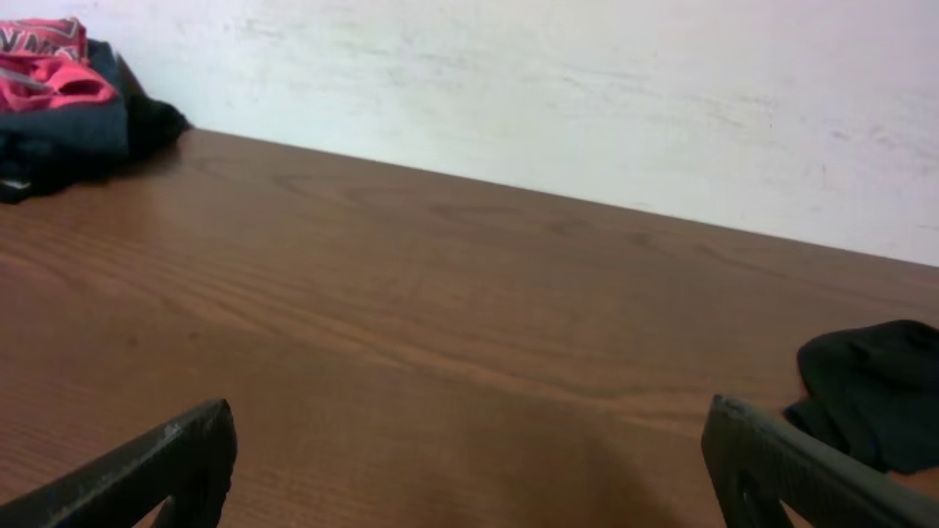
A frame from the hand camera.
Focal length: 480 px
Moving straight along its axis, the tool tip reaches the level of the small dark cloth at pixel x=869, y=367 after 9 inches.
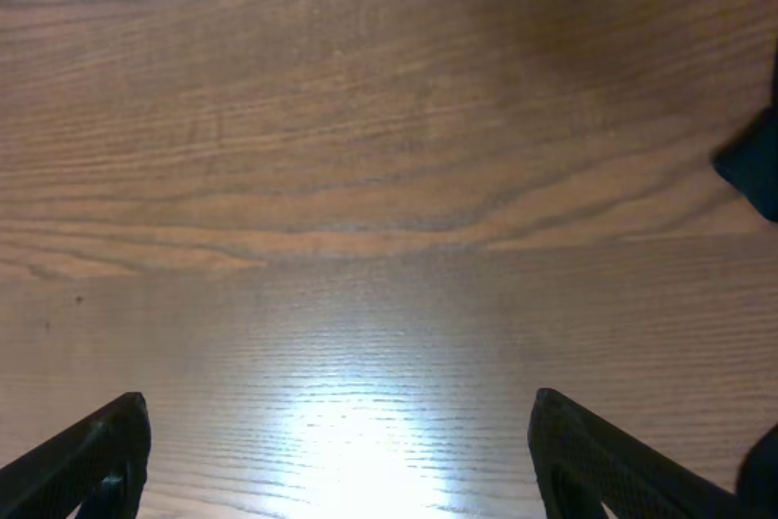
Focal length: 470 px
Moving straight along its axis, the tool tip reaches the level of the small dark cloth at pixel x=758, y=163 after 6 inches.
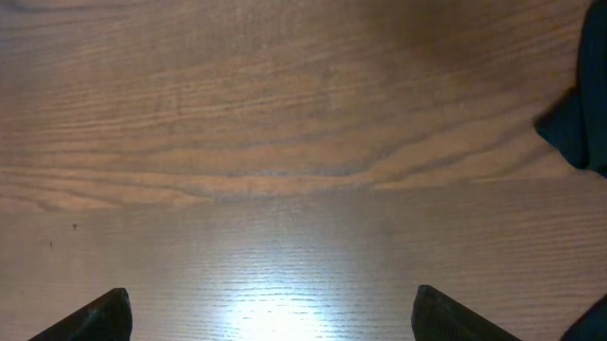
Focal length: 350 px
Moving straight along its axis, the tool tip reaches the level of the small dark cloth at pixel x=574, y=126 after 7 inches.
